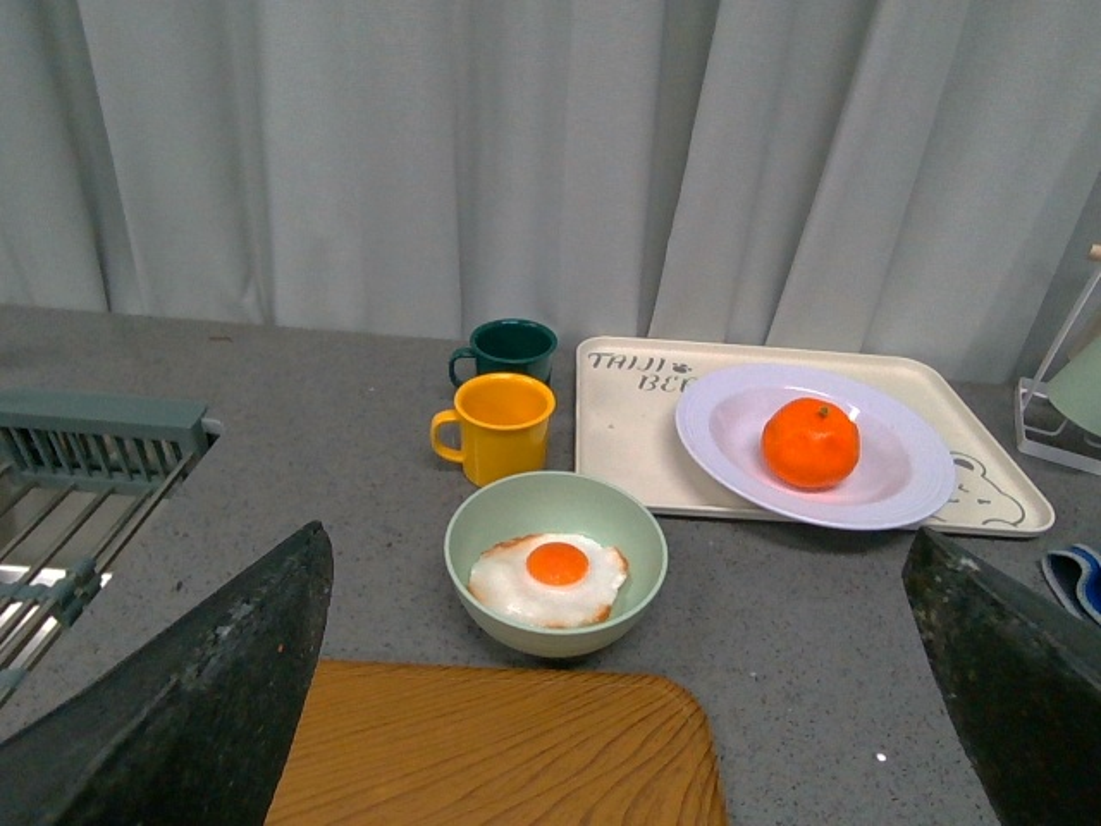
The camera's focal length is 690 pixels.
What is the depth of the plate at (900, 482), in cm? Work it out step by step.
Physical size ≈ 22.3 cm
Opposite edges: (684, 397), (948, 496)
Size in pixels = √((948 - 684)² + (496 - 397)²) = 282 px
Distance = focal length × physical size / size in pixels = 690 × 22.3 / 282 = 54.6 cm
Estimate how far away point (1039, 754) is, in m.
0.07
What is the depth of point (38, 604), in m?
0.47
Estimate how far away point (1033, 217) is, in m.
0.62
